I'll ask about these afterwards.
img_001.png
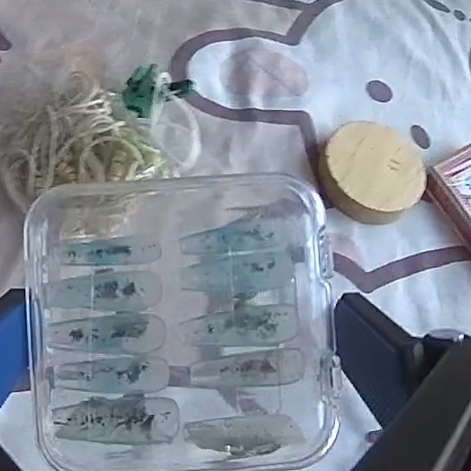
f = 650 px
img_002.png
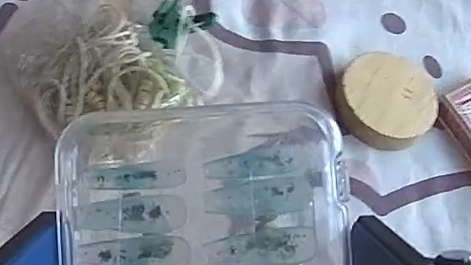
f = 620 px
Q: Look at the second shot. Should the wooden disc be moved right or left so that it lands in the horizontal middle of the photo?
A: Left
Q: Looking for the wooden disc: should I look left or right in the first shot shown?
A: Right
